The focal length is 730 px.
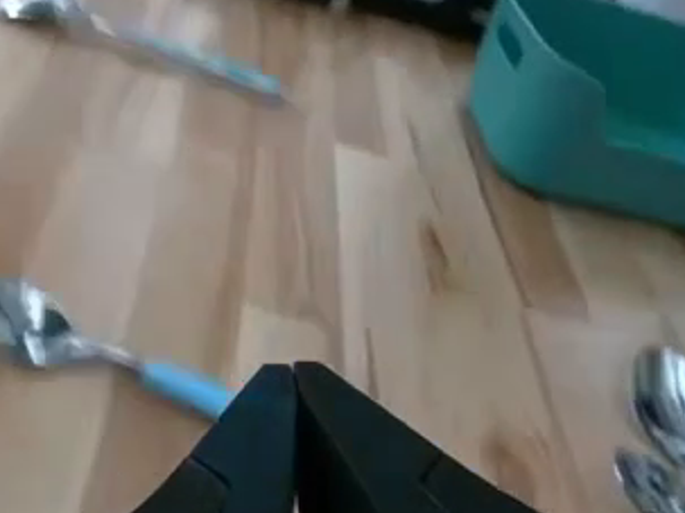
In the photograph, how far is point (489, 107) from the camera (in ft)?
1.530

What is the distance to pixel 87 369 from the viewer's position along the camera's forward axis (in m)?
0.246

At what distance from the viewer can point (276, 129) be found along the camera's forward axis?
0.408 m

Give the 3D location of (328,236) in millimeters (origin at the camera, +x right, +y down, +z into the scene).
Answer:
(-8, -10, 354)

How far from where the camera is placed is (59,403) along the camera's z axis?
0.761 feet

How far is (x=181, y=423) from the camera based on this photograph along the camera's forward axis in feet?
0.803

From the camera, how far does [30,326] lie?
0.240 m

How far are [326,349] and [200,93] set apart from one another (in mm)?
186

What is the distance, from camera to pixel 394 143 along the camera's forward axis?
0.443m

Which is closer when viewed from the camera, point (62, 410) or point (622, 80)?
point (62, 410)

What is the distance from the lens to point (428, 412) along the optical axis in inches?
11.56

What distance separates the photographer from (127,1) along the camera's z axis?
0.460 m

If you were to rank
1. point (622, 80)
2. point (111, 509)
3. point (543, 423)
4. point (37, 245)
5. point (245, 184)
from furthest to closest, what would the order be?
point (622, 80)
point (245, 184)
point (543, 423)
point (37, 245)
point (111, 509)

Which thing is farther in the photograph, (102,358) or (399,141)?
(399,141)

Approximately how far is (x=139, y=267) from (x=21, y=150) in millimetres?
86

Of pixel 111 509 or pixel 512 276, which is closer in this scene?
pixel 111 509

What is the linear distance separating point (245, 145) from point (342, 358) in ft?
0.468

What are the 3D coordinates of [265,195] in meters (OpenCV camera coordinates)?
(-0.039, -0.030, 0.360)

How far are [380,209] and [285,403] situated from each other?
0.302 metres

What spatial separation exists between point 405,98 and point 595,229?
0.469 feet

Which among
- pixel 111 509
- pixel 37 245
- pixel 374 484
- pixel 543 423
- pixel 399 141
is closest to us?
pixel 374 484

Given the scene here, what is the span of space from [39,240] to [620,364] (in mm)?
268

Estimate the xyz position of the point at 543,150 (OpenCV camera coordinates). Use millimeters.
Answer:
(110, -59, 430)
